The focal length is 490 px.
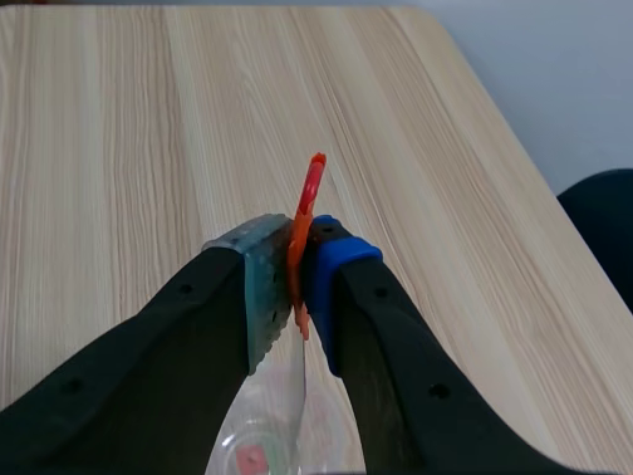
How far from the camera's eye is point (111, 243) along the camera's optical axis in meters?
0.435

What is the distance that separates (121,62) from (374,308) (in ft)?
1.866

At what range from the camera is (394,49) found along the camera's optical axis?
2.138 feet

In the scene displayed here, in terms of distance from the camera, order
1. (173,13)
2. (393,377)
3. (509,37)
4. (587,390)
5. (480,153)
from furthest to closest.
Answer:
(509,37), (173,13), (480,153), (587,390), (393,377)

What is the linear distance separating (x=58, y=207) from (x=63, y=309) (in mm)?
101

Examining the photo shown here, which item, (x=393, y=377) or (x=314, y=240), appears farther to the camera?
(x=314, y=240)

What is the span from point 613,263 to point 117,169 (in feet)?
1.699

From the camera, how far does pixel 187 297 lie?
88 mm

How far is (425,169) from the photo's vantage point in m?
0.538

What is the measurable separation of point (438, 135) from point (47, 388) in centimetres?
55.5

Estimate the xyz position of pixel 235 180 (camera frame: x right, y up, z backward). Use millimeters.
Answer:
(-80, 57, -493)

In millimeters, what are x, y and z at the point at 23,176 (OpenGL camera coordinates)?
(-269, 56, -460)

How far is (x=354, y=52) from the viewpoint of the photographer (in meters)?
0.635

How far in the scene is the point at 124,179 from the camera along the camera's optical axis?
475mm

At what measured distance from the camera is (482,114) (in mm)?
605

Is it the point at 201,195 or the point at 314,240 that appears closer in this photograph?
the point at 314,240

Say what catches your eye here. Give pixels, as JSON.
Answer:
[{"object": "red clip", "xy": [308, 191]}, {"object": "clear beaker", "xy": [260, 463]}]

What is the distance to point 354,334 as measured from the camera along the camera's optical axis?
0.298 ft
